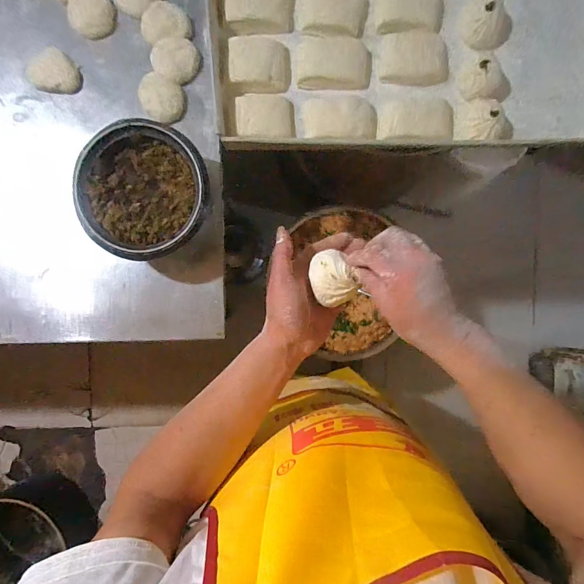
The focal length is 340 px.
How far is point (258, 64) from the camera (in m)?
0.511
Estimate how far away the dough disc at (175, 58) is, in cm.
55.7
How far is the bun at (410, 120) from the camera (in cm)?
52.9
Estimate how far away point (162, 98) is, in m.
0.548
